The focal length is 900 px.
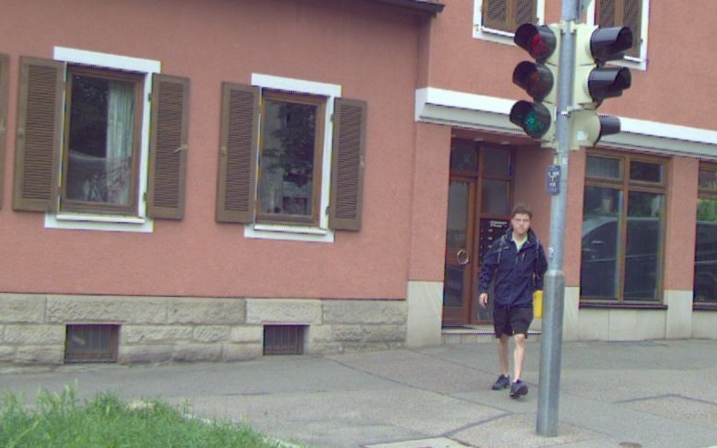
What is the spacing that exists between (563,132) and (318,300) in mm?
4553

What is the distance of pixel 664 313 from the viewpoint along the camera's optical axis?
44.8ft

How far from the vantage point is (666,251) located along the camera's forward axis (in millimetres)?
13689

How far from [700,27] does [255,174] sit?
23.7ft

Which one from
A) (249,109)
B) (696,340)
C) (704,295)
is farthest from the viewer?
(704,295)

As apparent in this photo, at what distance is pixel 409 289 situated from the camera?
37.3 ft

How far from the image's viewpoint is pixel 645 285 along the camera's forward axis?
14.0 metres

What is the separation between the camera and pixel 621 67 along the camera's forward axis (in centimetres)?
1289

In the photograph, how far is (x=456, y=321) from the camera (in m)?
11.8

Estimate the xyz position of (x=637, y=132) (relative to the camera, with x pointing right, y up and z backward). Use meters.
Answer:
(4.02, 1.27, -13.20)

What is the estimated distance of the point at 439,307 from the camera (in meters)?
12.7

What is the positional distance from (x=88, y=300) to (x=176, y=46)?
111 inches

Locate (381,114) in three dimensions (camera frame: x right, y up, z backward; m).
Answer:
(0.27, 1.31, -11.19)

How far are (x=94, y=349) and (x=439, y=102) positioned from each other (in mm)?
5132

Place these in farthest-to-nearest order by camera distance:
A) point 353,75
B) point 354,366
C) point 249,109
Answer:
point 353,75 > point 249,109 > point 354,366

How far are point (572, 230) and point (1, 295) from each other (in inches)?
301

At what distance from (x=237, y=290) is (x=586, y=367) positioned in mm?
3903

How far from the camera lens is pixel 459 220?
12.9m

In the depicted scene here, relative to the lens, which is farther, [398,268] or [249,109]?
[398,268]

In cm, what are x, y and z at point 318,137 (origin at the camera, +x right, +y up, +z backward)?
(-50, 100, -1083)

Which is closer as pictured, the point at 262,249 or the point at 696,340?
the point at 262,249

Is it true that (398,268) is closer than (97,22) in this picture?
No

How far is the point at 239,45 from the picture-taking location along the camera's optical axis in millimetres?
10257
